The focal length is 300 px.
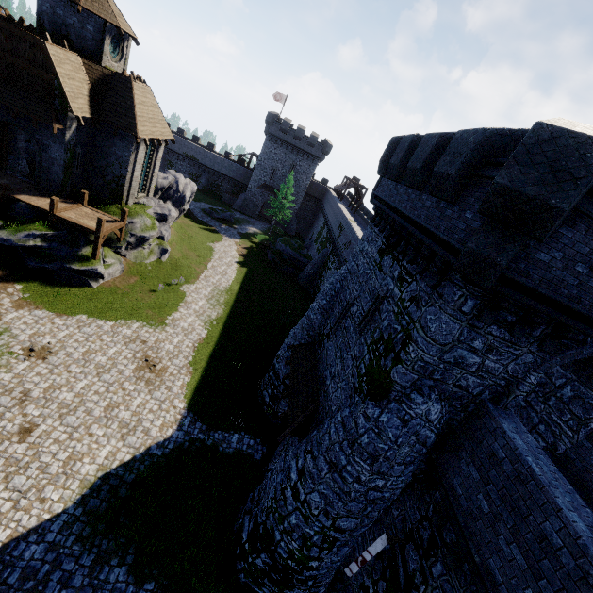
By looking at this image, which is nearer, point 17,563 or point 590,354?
point 590,354

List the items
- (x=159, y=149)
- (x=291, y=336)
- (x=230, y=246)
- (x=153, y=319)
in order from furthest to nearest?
(x=230, y=246) > (x=159, y=149) > (x=153, y=319) > (x=291, y=336)

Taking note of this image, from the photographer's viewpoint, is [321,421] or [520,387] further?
[321,421]

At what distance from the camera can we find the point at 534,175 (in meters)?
5.71

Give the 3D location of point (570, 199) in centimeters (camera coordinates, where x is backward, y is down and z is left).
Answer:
(-540, -174, -490)

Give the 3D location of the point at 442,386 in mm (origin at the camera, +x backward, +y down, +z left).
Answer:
(-8708, 2566, -4193)

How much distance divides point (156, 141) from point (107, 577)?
2884cm

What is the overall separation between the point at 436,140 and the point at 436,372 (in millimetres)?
7324

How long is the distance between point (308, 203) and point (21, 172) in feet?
142

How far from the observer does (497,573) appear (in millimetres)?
6873

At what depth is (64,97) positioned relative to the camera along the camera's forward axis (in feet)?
62.2

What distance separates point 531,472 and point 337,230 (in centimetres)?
2997

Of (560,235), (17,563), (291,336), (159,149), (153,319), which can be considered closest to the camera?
(560,235)

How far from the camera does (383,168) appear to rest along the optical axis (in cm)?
1510

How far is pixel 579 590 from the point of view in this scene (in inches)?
219

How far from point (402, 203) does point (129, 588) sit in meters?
16.9

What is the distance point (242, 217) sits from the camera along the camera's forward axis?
52898 mm

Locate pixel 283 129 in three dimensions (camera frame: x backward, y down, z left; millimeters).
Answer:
(-49693, -27656, 2203)

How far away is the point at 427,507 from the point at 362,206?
135 feet

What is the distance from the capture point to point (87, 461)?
12617mm

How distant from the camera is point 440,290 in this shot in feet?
26.6

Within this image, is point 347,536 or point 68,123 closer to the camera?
point 347,536

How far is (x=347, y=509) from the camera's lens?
31.5 feet
